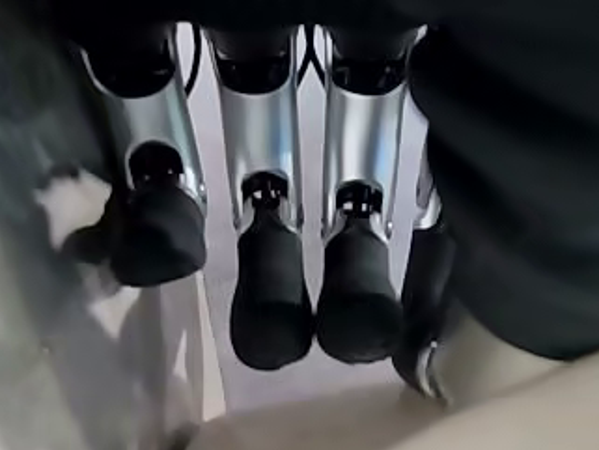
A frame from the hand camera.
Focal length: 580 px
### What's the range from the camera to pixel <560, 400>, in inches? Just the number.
4.1

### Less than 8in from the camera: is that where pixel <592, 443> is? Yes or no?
yes

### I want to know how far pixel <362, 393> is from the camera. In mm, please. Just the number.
168

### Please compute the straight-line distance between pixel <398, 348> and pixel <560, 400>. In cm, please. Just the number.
3.7

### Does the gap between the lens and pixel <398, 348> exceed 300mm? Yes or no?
no

